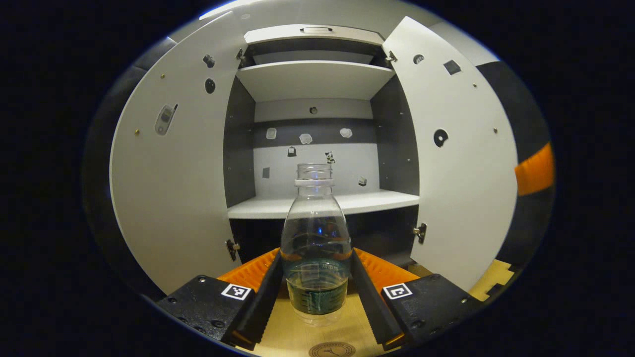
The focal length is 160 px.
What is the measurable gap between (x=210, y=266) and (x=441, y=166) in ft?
1.630

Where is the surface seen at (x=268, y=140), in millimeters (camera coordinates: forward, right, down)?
(570, -184, -177)

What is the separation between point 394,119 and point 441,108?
0.227 m

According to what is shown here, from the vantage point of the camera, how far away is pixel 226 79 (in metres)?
0.253

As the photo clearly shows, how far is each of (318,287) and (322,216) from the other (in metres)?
0.067

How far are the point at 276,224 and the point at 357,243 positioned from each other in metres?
0.305

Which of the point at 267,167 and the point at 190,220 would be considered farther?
the point at 267,167

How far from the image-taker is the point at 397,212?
46.1cm

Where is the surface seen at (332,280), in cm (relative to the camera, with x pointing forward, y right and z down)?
(10.0, 1.2, 8.8)

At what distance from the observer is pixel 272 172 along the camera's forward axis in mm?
580

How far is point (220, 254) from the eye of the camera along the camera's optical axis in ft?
0.767

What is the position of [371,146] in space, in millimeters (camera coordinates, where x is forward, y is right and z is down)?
(606, 223, -161)

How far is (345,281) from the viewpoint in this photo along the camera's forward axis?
108 millimetres

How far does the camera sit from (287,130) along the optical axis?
1.885 feet

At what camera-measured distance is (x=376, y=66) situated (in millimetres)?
336

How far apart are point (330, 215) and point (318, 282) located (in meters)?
0.061

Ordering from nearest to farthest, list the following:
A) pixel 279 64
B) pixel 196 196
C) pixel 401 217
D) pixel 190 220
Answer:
pixel 190 220
pixel 196 196
pixel 279 64
pixel 401 217

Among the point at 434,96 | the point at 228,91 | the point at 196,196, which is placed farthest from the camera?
the point at 228,91

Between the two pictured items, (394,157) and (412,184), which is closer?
(412,184)

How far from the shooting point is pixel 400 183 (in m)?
0.459

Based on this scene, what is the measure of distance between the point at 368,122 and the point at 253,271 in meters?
0.675

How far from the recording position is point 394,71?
1.114 ft

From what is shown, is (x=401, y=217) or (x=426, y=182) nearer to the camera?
(x=426, y=182)
